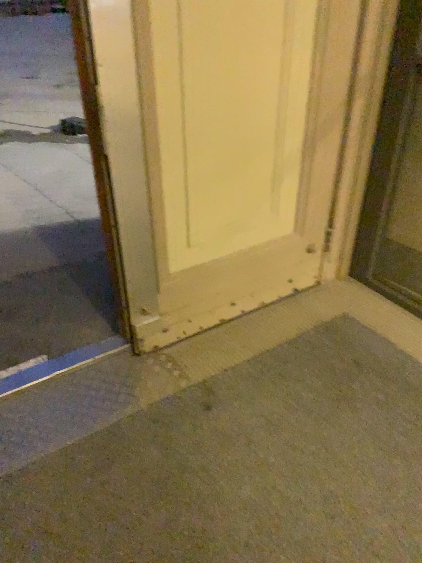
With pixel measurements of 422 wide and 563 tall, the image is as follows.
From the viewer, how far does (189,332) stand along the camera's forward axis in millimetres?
2189

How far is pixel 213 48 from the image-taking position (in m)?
1.63

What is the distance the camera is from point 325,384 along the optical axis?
6.36 ft

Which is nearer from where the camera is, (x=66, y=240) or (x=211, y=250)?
(x=211, y=250)

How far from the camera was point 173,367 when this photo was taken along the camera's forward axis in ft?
6.66

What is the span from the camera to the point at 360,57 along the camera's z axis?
2.02 meters

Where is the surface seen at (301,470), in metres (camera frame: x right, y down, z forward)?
(0.31, 0.67, 1.61)

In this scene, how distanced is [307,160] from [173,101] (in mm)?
761

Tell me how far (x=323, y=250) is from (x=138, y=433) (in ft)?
4.49

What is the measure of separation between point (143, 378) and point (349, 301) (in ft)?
3.81

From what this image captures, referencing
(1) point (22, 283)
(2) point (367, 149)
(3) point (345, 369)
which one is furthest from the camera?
(1) point (22, 283)

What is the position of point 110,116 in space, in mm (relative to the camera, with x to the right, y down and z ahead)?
(-327, -519, 1520)

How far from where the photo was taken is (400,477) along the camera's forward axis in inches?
62.1

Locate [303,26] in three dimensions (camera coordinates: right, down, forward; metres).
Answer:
(0.36, -0.95, 1.78)

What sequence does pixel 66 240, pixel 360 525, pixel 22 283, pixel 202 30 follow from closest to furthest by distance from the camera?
pixel 360 525 < pixel 202 30 < pixel 22 283 < pixel 66 240

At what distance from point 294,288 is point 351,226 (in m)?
0.45

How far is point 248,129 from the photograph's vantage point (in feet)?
6.16

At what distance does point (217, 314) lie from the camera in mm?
2252

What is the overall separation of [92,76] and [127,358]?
3.79 feet

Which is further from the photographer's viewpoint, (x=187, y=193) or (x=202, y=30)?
(x=187, y=193)

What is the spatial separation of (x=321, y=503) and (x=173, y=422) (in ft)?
1.96

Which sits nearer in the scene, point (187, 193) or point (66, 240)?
point (187, 193)

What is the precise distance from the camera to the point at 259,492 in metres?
1.54
